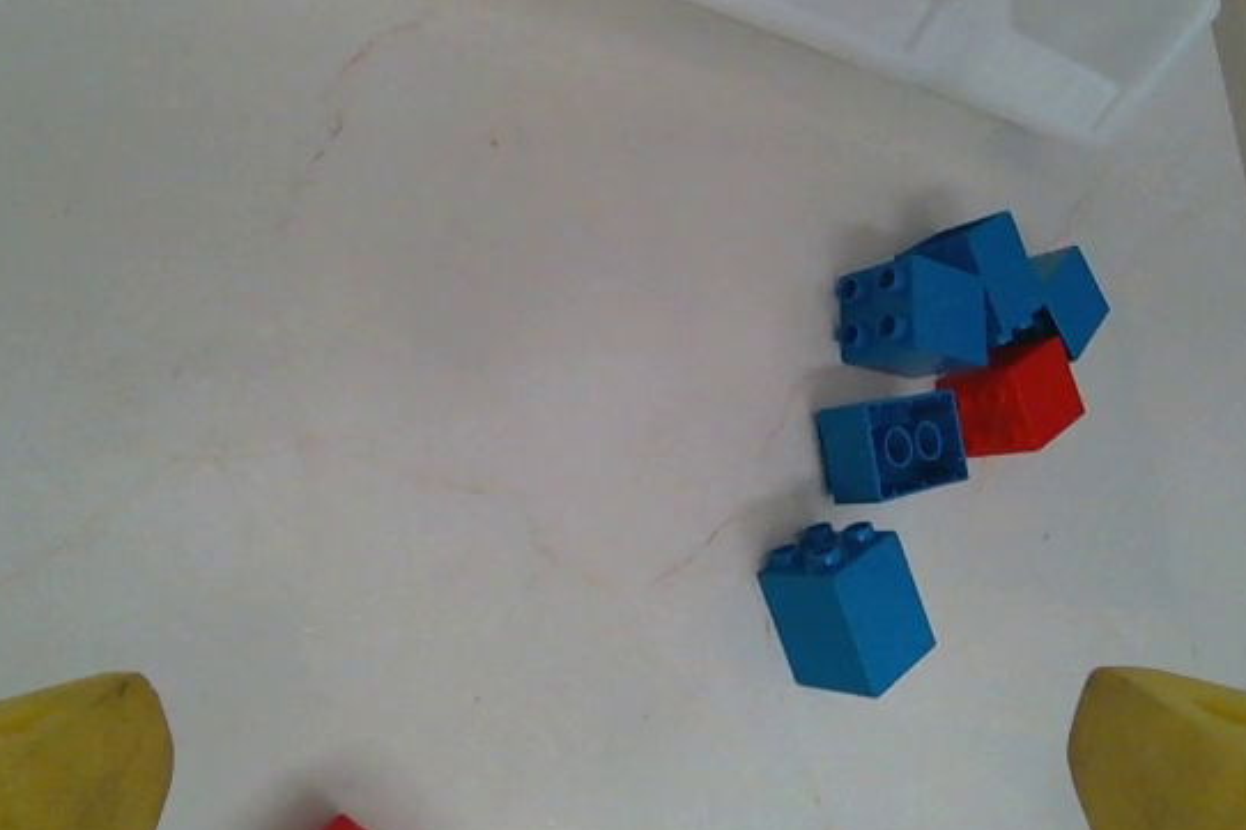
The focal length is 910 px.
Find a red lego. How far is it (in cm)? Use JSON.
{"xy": [1021, 401], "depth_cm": 31.7}
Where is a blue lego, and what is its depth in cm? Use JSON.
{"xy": [842, 596], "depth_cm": 25.4}
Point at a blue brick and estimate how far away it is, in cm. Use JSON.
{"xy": [913, 320], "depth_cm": 28.8}
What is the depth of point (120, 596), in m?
0.18
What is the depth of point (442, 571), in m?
0.22
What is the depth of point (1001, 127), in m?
0.39
